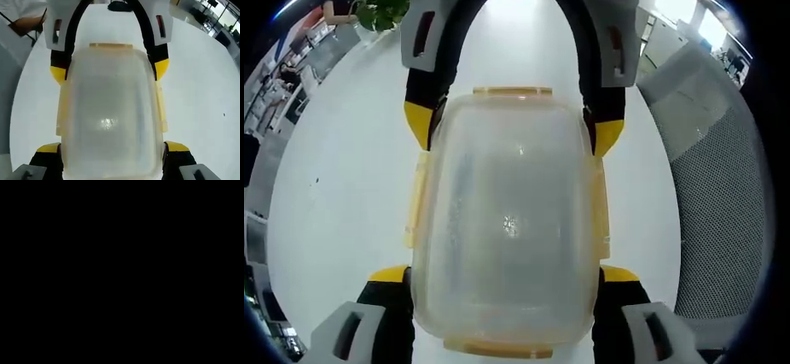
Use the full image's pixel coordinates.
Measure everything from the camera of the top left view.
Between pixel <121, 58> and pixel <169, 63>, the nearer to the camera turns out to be pixel <121, 58>.
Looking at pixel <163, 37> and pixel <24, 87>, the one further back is pixel <24, 87>.
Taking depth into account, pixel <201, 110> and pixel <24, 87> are 16.6 in apart.
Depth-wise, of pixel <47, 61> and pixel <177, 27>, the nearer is pixel <47, 61>.
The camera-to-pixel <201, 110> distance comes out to 8.2 in.
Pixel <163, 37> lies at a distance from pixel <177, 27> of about 15.8 in.
